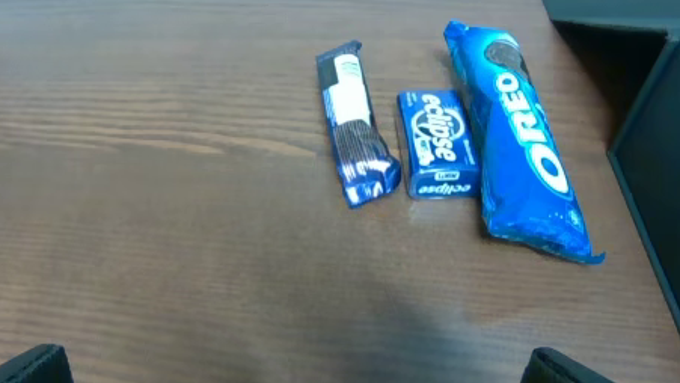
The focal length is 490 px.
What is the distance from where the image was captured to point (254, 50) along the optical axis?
0.40 meters

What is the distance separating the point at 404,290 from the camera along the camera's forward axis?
25.1 centimetres

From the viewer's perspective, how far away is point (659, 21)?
0.42 metres

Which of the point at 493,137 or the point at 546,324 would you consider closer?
the point at 546,324

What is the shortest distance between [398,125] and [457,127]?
48 mm

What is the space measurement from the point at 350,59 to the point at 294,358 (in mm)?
208

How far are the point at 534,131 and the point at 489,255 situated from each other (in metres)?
0.07

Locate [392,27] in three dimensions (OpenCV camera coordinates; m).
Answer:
(0.044, -0.139, 0.424)

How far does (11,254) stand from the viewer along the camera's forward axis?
262mm

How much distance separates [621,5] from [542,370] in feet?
1.47

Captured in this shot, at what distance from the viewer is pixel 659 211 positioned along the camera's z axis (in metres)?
0.27

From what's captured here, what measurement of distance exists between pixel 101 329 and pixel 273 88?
0.21 meters

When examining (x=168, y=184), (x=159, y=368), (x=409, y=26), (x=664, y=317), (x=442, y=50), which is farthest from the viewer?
(x=409, y=26)

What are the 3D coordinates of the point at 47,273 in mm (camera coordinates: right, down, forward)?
(-161, 45, 254)

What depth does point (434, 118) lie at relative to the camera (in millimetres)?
305

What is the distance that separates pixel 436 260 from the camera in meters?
0.26

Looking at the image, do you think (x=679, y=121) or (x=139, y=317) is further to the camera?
(x=679, y=121)

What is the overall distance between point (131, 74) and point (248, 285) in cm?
22.8

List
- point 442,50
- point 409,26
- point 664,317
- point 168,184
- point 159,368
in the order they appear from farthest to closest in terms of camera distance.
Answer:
point 409,26, point 442,50, point 168,184, point 664,317, point 159,368

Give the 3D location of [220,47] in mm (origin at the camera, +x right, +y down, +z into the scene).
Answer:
(-101, -122, 408)

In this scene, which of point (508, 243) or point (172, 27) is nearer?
point (508, 243)

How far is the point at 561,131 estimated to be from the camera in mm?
333

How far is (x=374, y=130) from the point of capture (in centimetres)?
29.7
